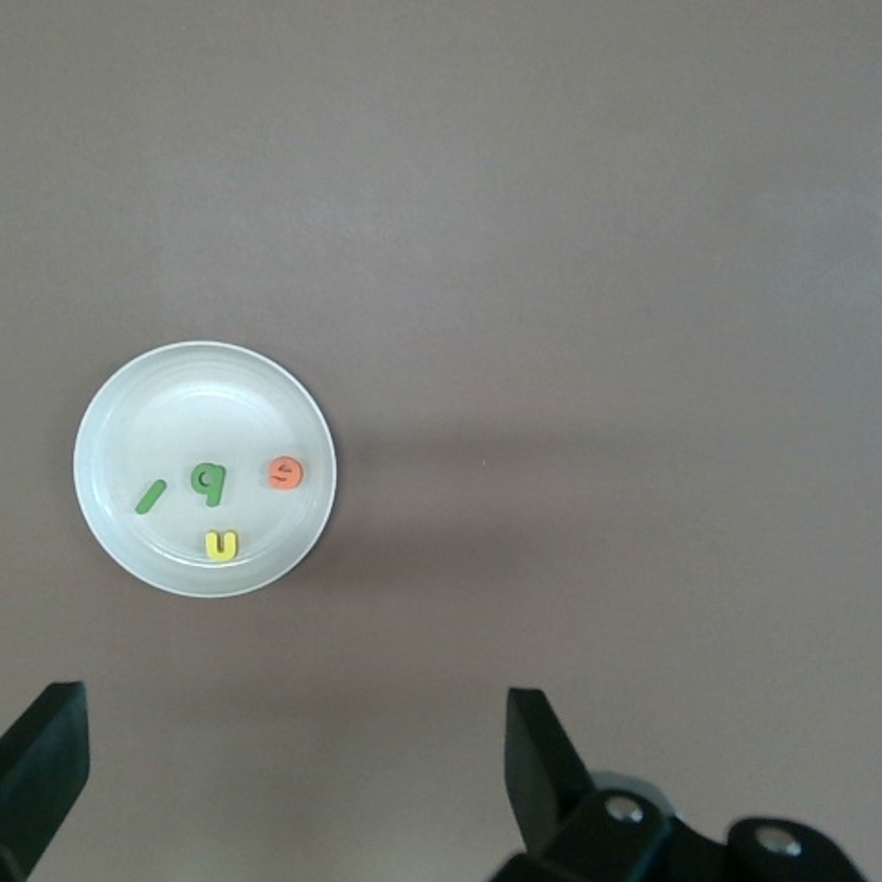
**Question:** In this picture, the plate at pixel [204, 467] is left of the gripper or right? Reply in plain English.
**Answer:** The side of the gripper that the plate at pixel [204, 467] is on is the left.

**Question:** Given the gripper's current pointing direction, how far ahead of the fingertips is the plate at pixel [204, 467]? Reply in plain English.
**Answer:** Measured along the approach axis, the fingertips are short of the plate at pixel [204, 467] by 39.4 cm.

